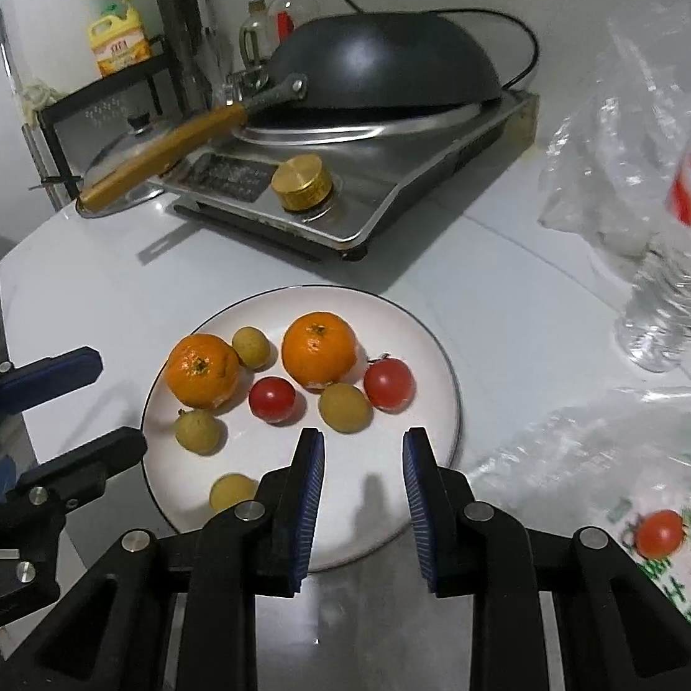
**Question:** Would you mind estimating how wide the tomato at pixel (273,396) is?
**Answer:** approximately 1.0 inches

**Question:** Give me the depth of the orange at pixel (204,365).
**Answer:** approximately 7.8 inches

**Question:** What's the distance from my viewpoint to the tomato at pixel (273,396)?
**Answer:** approximately 7.8 inches

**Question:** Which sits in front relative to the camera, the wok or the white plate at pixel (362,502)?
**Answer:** the white plate

